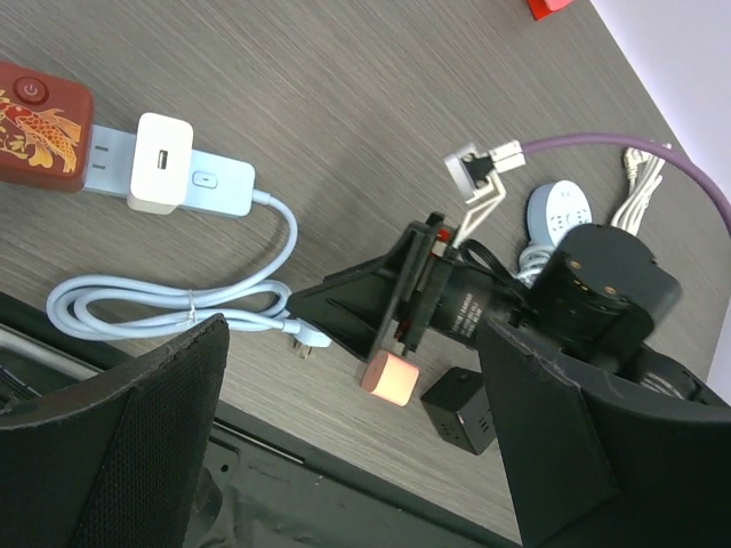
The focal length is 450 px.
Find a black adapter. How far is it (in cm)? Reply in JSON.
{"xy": [458, 405], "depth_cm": 43.8}
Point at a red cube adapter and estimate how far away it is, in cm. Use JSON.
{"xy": [47, 111], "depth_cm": 24.5}
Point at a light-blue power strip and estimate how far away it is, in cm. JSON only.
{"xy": [222, 182], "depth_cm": 34.8}
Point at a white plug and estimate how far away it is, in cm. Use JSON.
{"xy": [163, 147], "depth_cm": 27.7}
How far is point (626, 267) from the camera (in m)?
0.243
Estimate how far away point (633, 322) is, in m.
0.240
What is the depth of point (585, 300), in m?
0.242
